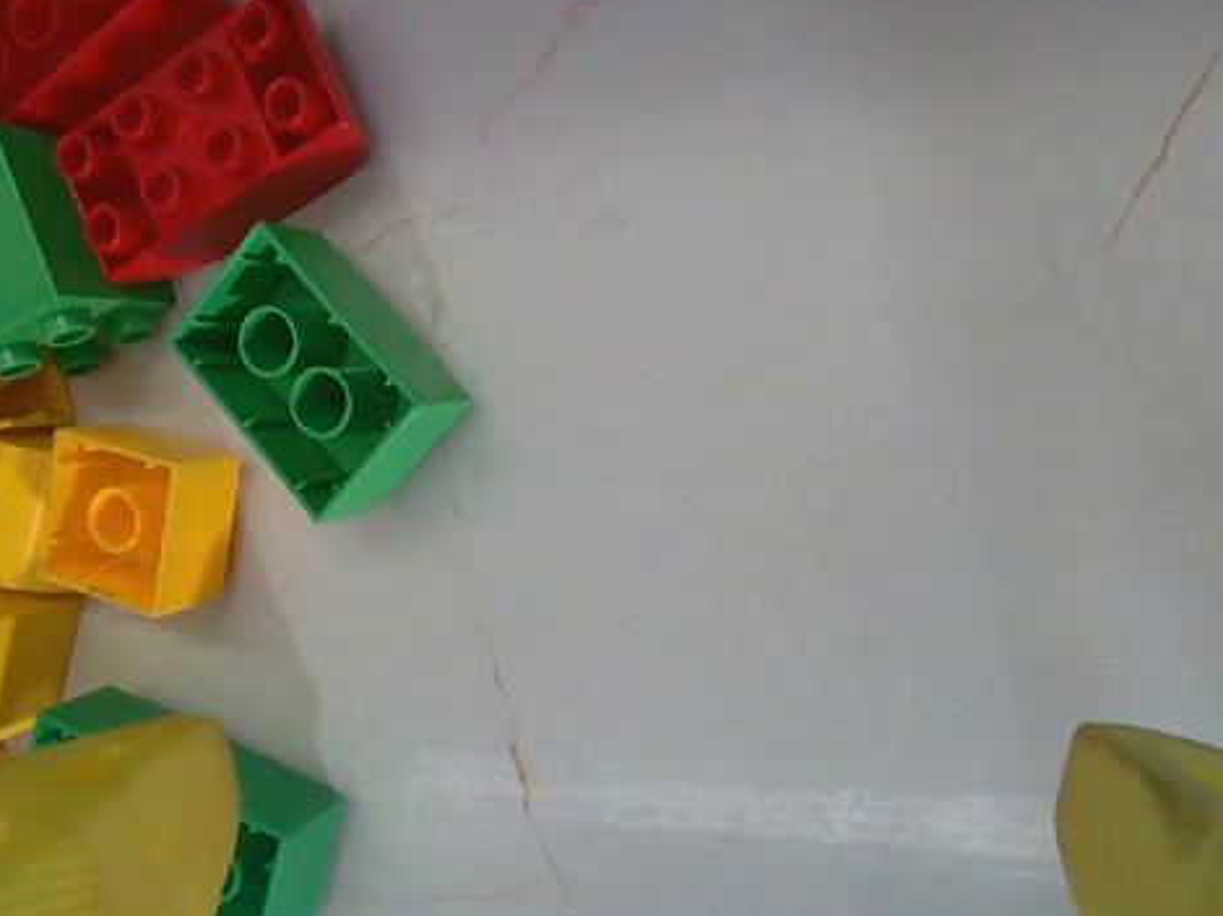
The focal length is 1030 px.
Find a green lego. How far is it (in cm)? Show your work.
Pixel: (303, 352)
Opposite edges: (223, 274), (406, 473)
Size in pixels = √((406 − 223)² + (473 − 274)²) = 270 px
Physical size ≈ 5.1 cm
Distance from the camera = focal length × physical size ÷ size in pixels = 1030 × 5.1 ÷ 270 = 19.5 cm
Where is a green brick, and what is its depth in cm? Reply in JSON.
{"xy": [290, 810], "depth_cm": 20.1}
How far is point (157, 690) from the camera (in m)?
0.228
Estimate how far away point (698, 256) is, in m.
0.185
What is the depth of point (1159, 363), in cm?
16.1
